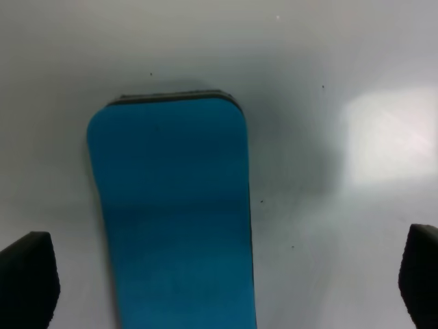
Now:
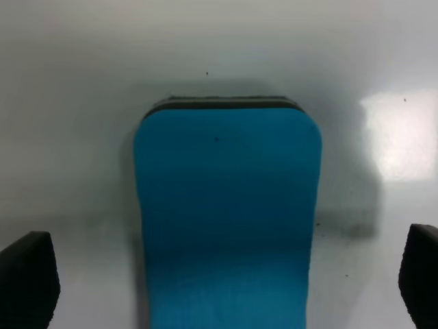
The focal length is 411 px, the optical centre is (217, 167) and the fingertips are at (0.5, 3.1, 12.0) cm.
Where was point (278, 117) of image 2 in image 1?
[211, 108]
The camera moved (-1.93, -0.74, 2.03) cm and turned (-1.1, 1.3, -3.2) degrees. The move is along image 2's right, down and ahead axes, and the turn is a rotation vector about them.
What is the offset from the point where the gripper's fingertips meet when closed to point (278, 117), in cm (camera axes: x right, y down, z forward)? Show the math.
Match in image 1: (211, 108)
Lens distortion: small
With the camera's turn undone = (211, 108) rotated by (1.1, -1.3, 3.2) degrees = (205, 99)
Shift in x = 205 − 278 = -73 px
Pixels from centre = 205 − 217 = -12 px
Depth = (focal length × move right − pixels from centre × move ahead) ÷ shift = (411 × (-1.93) − (-12) × 2.03) ÷ (-73) = (-793.23 − (-24.36)) ÷ (-73) = -768.87 ÷ (-73) = 10.5 cm
Right of the camera = (x − centre x) × depth ÷ focal length = (278 − 217) × 10.5 ÷ 411 = 1.6 cm
Down from the camera = (y − centre y) × depth ÷ focal length = (117 − 167) × 10.5 ÷ 411 = -1.3 cm
Offset = (right, down, depth) − fingertips = (1.6, -1.3, 10.5) − (0.5, 3.1, 12.0) = (1.1, -4.4, -1.5) cm
If I closed now, would that point be between the fingertips? no
